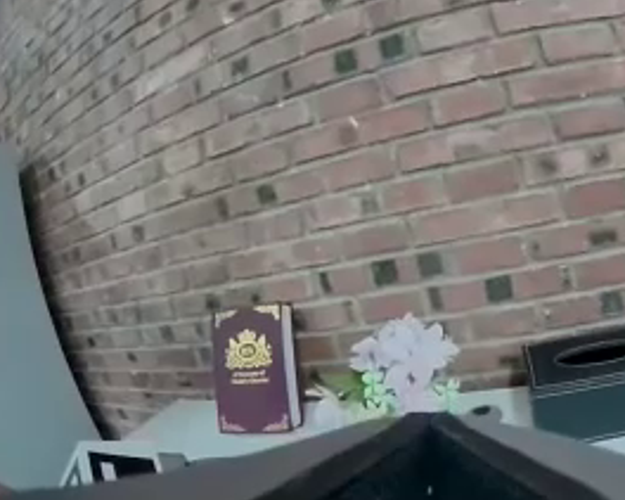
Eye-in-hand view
point (349, 178)/point (174, 415) farther from lens ... point (174, 415)
depth to point (356, 105) ... 54.4 centimeters
point (256, 138) depth estimate ... 63.7 centimeters
